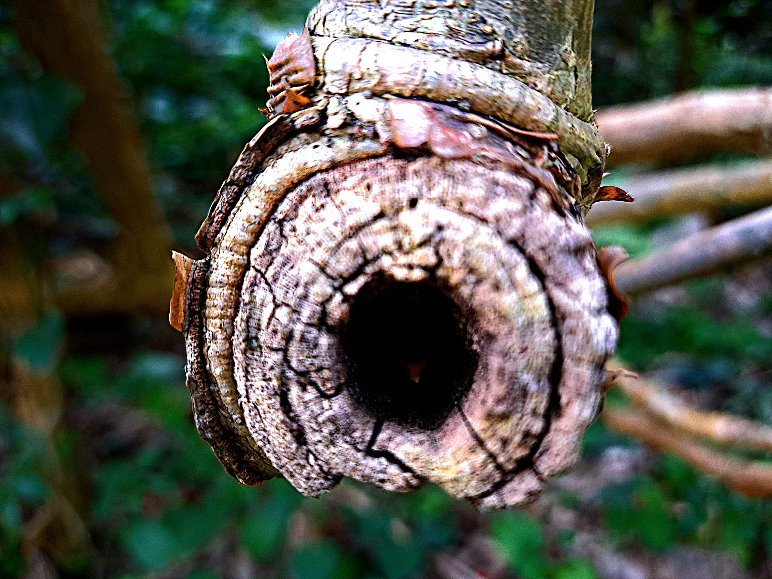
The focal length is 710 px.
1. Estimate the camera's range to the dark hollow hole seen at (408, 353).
around 12.9 centimeters
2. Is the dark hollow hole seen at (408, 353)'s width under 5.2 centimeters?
yep
